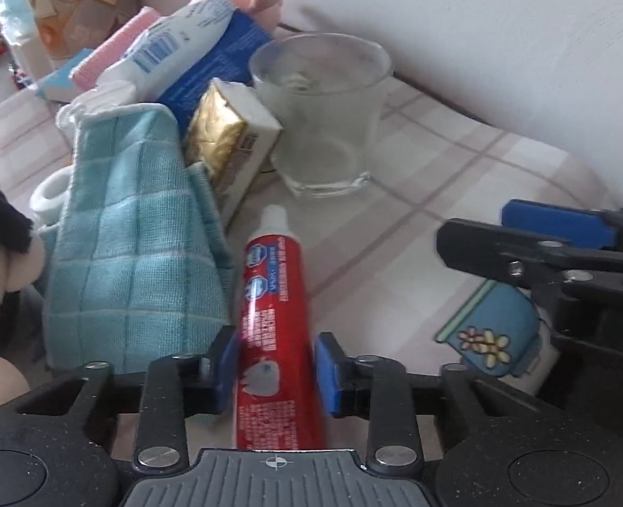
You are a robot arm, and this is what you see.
- For this image, determine the depth of the spot at pixel (389, 229). Tell me briefly.
- Roughly 20.6 centimetres.
- Compute the depth of the spot at pixel (234, 455) in camera coordinates. Tell me briefly.
- It's roughly 6.2 centimetres from the lens.
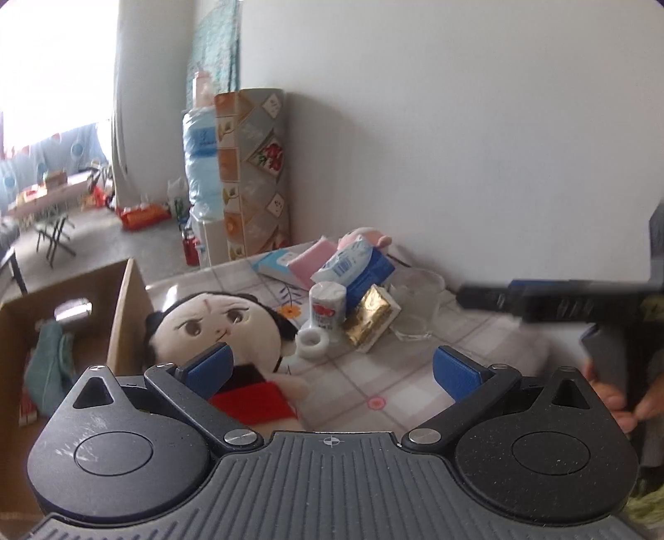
- For this image, determine the depth of the spot at pixel (466, 348). Tell me briefly.
- Roughly 35.5 centimetres.
- Compute the depth of the spot at pixel (497, 407) in camera coordinates. Tell me briefly.
- It's roughly 6.9 centimetres from the lens.
